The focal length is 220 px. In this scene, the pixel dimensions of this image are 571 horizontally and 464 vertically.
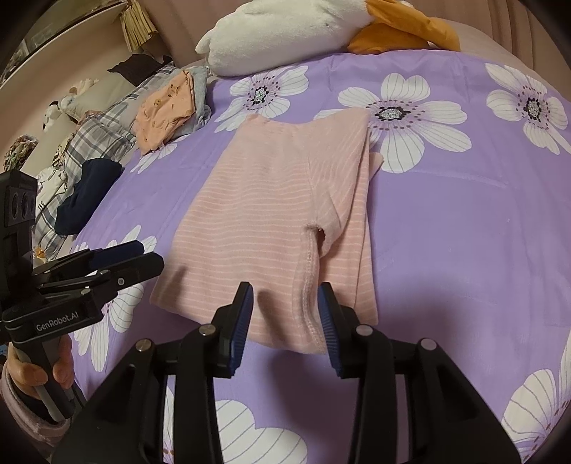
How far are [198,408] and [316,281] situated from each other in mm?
96

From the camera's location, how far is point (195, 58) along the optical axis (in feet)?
3.45

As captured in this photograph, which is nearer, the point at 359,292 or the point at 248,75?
the point at 359,292

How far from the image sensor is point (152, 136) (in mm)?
511

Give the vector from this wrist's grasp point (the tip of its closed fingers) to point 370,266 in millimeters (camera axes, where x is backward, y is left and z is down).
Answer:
(-9, -55, -15)

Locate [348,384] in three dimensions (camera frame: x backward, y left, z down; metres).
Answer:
(-0.112, -0.039, 0.096)

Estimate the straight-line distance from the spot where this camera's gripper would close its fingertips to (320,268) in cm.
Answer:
2.9

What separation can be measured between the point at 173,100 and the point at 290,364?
660mm

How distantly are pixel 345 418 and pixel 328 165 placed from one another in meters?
0.18

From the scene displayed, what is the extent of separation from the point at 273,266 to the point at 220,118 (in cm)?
46.4

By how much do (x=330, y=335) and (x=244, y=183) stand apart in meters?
0.16

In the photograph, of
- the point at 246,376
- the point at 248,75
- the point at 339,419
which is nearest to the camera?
the point at 339,419

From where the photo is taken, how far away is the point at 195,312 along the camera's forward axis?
15.8 centimetres

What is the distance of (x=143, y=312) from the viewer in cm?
20.2

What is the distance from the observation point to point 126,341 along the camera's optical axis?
0.609 feet

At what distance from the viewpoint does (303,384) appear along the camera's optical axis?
0.394 feet

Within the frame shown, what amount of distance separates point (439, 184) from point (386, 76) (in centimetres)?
26.2

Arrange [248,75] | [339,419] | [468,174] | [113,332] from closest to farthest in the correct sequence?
[339,419]
[468,174]
[113,332]
[248,75]

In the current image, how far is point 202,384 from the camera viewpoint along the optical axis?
1.98 inches

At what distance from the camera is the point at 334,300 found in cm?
9.7

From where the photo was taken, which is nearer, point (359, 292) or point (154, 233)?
point (359, 292)

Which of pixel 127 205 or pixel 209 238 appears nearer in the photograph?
pixel 209 238

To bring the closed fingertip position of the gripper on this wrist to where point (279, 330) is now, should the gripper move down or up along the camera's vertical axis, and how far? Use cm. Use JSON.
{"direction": "down", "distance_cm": 2.3}

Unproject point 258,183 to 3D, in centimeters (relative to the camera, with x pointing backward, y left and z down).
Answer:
(-19.5, 2.6, -4.5)

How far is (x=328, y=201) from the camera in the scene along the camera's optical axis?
147 millimetres

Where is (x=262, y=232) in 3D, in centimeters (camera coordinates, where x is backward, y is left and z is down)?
(-16.5, 1.8, -0.1)

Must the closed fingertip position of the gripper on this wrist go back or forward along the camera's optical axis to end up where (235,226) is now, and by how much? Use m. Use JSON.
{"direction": "forward", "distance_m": 0.049}
